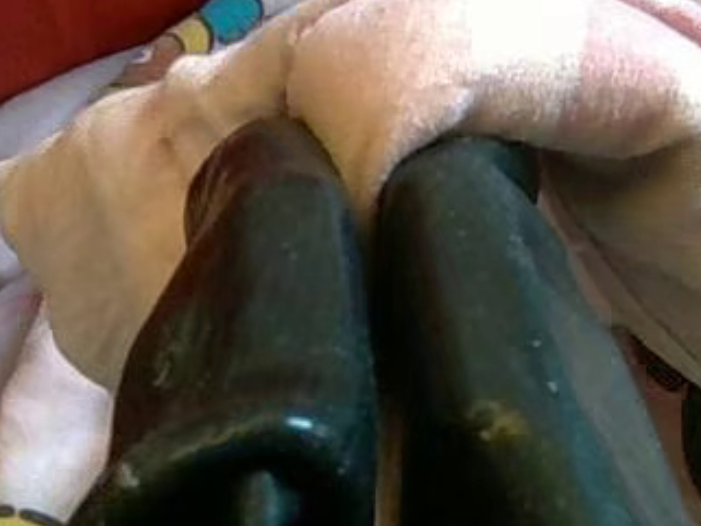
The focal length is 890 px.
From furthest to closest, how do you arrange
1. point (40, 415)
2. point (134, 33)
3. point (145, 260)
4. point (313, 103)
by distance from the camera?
point (134, 33) > point (40, 415) > point (145, 260) > point (313, 103)

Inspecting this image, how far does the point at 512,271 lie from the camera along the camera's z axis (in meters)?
0.063

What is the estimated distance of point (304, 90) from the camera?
3.31 inches

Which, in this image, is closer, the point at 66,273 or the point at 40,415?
the point at 66,273

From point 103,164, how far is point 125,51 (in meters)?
0.368

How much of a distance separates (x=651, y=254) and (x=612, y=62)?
0.94 inches

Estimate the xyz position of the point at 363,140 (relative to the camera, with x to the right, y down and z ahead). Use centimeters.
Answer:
(0.1, -1.0, 7.4)

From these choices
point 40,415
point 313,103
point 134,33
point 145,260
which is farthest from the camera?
point 134,33

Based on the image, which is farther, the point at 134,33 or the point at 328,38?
the point at 134,33

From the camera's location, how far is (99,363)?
135 mm

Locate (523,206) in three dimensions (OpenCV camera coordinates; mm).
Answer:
(13, -4, 68)

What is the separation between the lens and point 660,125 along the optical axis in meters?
0.084

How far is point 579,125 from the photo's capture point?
82mm

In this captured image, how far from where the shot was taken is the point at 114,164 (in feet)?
0.399

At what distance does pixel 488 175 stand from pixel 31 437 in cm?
28.3

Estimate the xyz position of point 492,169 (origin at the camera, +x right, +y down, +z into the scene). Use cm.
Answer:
(1.1, -0.8, 7.1)

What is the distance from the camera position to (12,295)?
14.20 inches

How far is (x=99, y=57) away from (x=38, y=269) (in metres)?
0.351

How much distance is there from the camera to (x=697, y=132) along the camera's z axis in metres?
0.085

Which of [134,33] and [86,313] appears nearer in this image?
[86,313]

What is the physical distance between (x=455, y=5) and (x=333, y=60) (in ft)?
0.042

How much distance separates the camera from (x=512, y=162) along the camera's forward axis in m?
0.076
